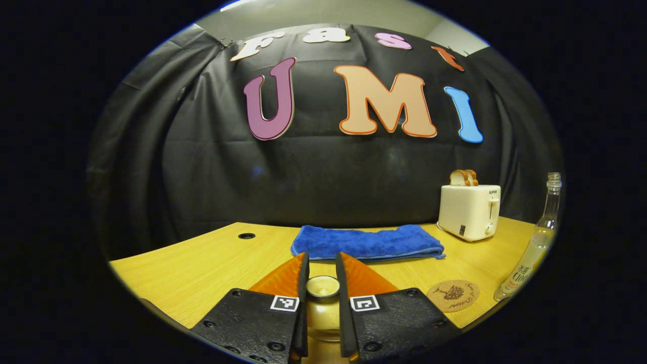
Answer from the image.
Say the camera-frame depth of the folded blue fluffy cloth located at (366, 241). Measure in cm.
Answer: 31.1 cm
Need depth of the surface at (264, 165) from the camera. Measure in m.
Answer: 0.520 m
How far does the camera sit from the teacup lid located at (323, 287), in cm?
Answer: 9.2 cm
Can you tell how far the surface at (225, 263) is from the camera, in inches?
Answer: 9.4 in
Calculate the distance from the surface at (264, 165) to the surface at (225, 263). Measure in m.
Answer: 0.377 m
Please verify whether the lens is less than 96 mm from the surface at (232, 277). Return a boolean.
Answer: false
